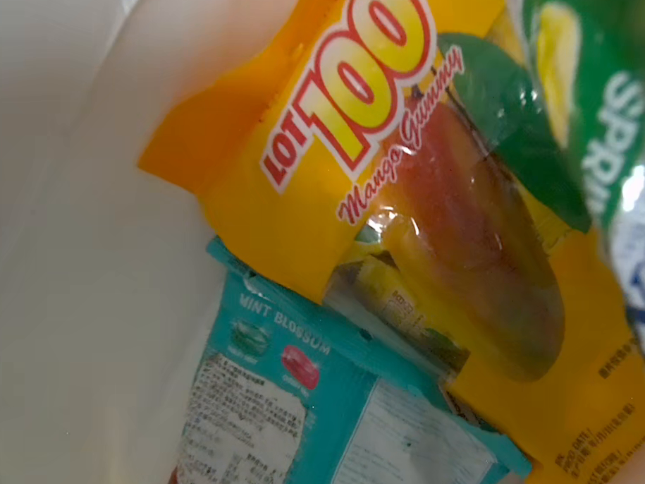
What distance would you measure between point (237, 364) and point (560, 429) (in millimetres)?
121

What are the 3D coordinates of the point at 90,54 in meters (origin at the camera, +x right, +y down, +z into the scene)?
(-0.059, -0.046, 0.153)

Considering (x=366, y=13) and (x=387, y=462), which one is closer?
(x=366, y=13)

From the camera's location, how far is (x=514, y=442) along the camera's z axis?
141 mm

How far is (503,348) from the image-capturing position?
0.139 meters

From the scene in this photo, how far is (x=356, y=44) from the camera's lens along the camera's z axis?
0.477 ft

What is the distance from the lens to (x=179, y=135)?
0.593 ft

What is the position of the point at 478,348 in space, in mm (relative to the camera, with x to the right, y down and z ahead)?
(50, 32, 141)

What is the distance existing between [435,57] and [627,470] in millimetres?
141

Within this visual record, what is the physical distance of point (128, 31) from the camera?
0.511ft

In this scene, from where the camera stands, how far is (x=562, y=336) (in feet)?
0.433

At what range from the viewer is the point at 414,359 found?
155mm

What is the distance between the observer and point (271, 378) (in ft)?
0.610

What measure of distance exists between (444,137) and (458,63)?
0.019 m

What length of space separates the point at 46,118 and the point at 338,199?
8.0 cm

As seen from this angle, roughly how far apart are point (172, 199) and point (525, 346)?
0.136 metres

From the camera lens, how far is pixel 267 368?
186 mm

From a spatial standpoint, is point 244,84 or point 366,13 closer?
point 366,13

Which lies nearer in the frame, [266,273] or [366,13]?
[366,13]

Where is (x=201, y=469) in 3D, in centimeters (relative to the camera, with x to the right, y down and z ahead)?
(-4.6, 8.5, 19.7)

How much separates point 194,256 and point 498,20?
136 mm
